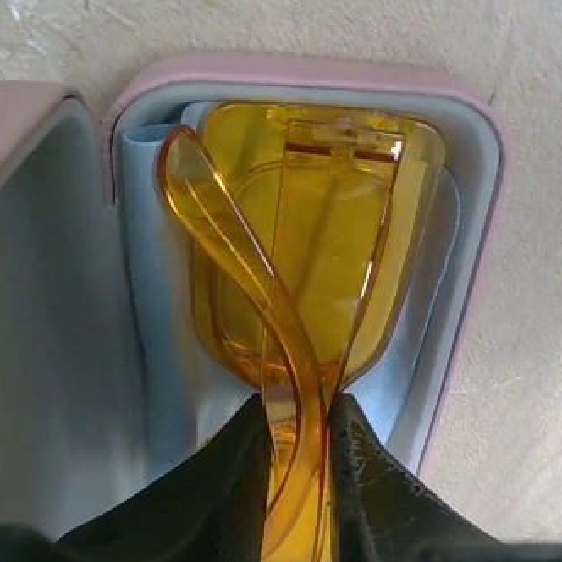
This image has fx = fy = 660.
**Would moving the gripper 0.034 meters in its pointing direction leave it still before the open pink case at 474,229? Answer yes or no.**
No.

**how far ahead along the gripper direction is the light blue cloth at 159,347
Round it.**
0.01 meters.

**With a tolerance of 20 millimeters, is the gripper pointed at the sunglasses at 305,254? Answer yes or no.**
No.

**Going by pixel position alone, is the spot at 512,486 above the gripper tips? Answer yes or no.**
No.

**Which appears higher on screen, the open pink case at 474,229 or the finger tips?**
The open pink case at 474,229.

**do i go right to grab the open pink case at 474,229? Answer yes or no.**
Yes.

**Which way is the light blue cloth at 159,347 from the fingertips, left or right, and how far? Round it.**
Left 0.03 meters.

